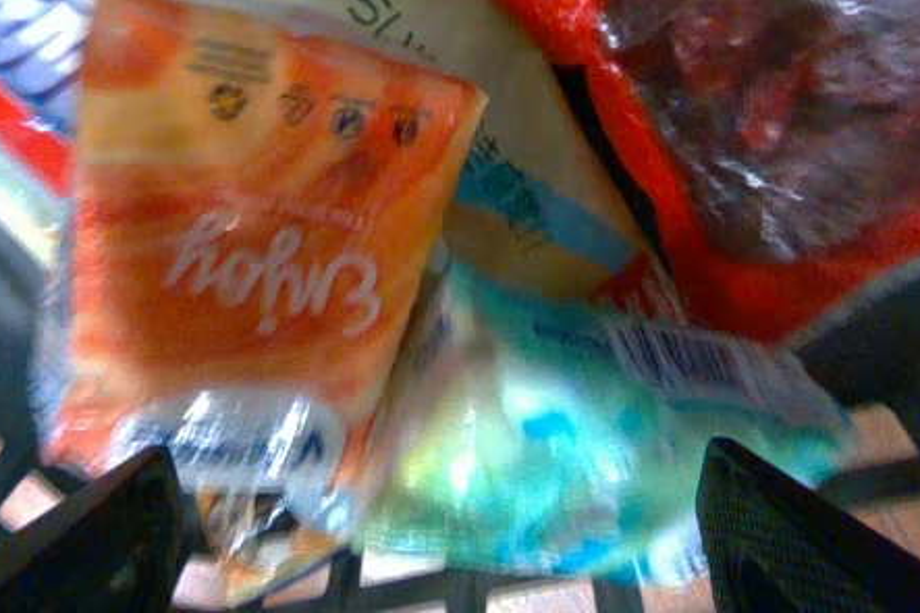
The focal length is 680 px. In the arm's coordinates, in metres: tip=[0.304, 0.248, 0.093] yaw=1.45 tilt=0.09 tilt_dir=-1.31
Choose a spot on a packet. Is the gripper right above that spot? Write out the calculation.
Packet: at (559, 406)
Going straight down, the gripper lands at: (441, 446)
Offset right in the picture ~ 0.017 m
Offset up in the picture ~ 0.006 m
Picture right, in the arm's axes = (cos(yaw), sin(yaw)) = (cos(1.45), sin(1.45)) = (0.121, 0.993)
Picture up, in the arm's axes = (-sin(yaw), cos(yaw)) = (-0.993, 0.121)
Move = offset right * picture right + offset up * picture up = 0.017 * (0.121, 0.993) + 0.006 * (-0.993, 0.121) = (-0.004, 0.018) m
Target = tip + move = (0.304, 0.248) + (-0.004, 0.018) = (0.300, 0.266) m
Length of the move = sqrt((-0.004)**2 + 0.018**2) = 0.018 m
Lined up (within 0.02 m)? 0.018 < 0.02, so yes
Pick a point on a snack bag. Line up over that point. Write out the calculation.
Snack bag: at (273, 142)
Going straight down, the gripper lands at: (441, 446)
Offset right in the picture ~ -0.022 m
Offset up in the picture ~ 0.045 m
Picture right, in the arm's axes = (cos(yaw), sin(yaw)) = (cos(1.45), sin(1.45)) = (0.121, 0.993)
Picture up, in the arm's axes = (-sin(yaw), cos(yaw)) = (-0.993, 0.121)
Move = offset right * picture right + offset up * picture up = -0.022 * (0.121, 0.993) + 0.045 * (-0.993, 0.121) = (-0.047, -0.016) m
Target = tip + move = (0.304, 0.248) + (-0.047, -0.016) = (0.257, 0.232) m
Length of the move = sqrt((-0.047)**2 + (-0.016)**2) = 0.050 m
Lined up before moving (within 0.02 m)? 0.050 >= 0.02, so no
